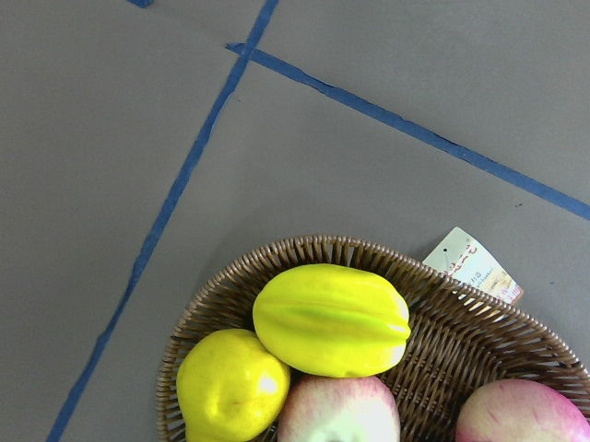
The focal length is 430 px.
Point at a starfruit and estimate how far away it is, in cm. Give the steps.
Location: (333, 319)
Endpoints: (254, 309), (410, 331)
Size in pixels = sqrt((410 - 254)**2 + (331 - 309)**2) = 158 px
Real size ~ 10.1 cm
Distance from the camera = focal length * real size / size in pixels = 430 * 10.1 / 158 = 27.5 cm
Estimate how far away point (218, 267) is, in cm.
33.7
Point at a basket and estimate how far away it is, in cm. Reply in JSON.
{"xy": [472, 340], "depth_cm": 31.7}
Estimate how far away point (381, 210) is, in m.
0.332
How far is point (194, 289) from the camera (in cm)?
33.8
